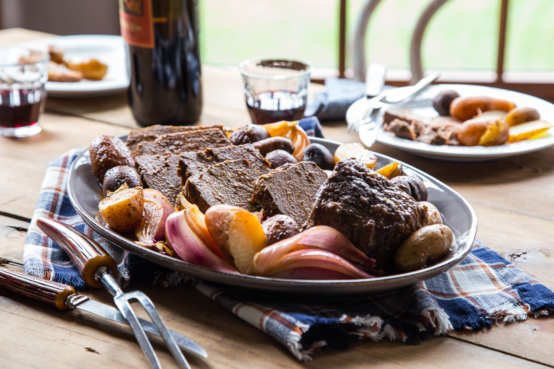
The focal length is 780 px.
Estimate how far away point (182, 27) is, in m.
0.91
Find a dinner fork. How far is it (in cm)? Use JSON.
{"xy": [392, 99], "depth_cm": 93.7}
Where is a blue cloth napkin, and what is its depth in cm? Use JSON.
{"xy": [336, 99], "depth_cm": 101.2}
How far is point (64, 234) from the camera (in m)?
0.64
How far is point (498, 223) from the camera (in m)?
0.73
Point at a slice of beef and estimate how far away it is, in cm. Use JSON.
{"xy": [367, 210], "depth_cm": 57.8}
